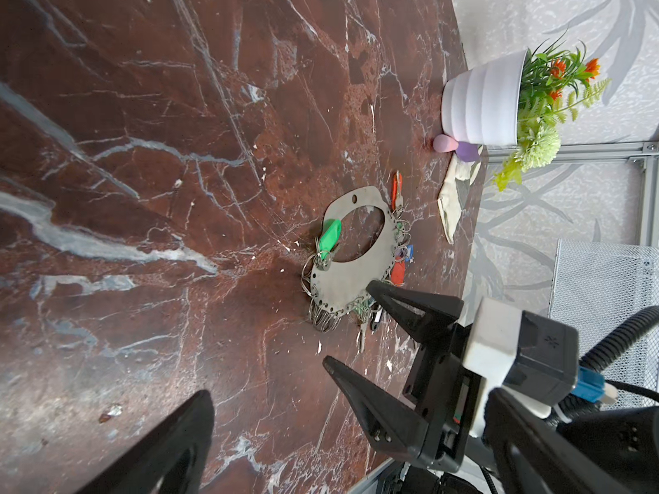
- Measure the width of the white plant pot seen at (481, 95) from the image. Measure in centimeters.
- approx. 11.5 cm
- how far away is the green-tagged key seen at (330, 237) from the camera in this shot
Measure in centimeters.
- approx. 26.0 cm
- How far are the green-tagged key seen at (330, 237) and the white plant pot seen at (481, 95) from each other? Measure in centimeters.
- approx. 33.8 cm
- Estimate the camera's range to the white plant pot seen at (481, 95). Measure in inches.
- approx. 16.5 in
